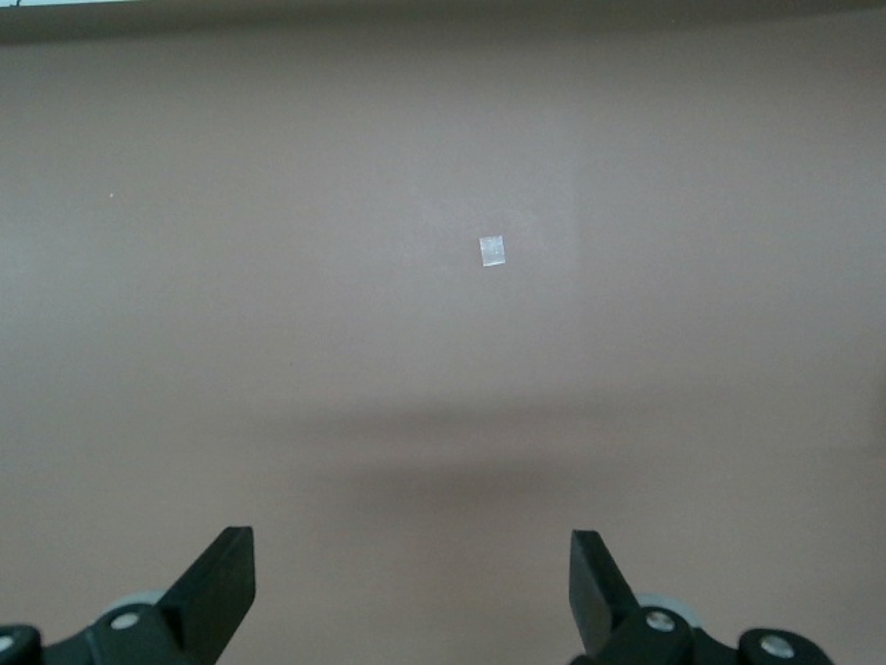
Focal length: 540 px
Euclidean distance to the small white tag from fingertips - 44 centimetres
